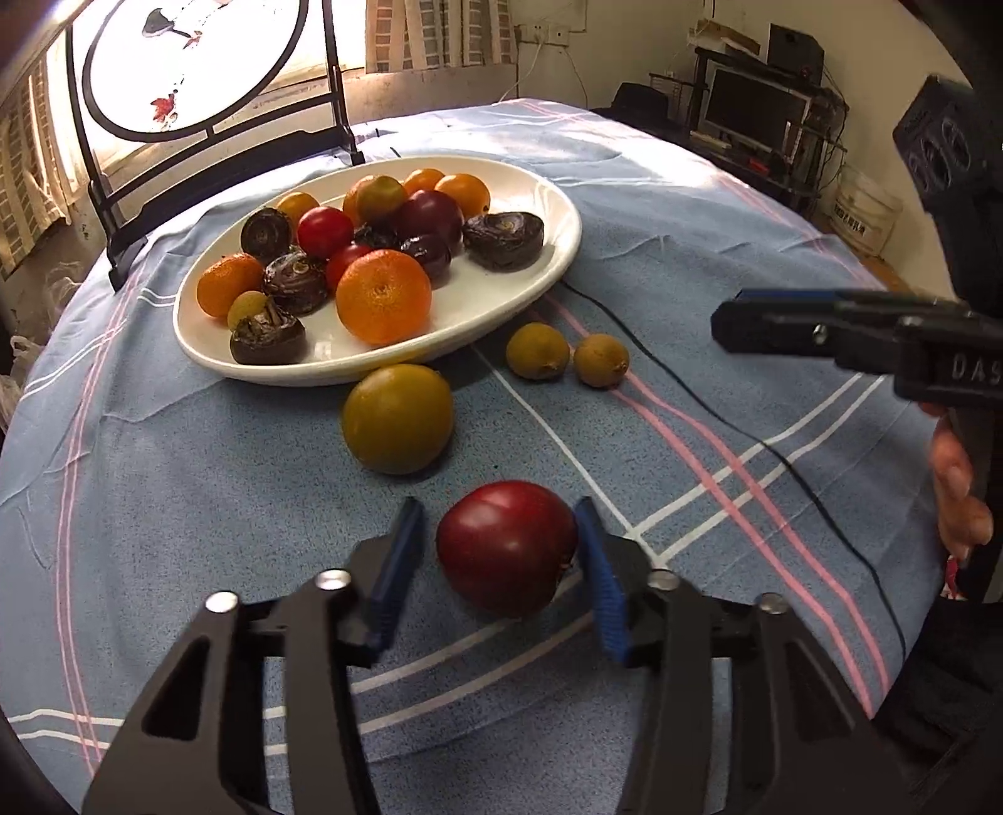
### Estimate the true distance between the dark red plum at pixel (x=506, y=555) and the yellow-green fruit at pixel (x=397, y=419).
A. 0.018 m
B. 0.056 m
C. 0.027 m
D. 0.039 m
B.

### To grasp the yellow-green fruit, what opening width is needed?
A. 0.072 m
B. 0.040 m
B.

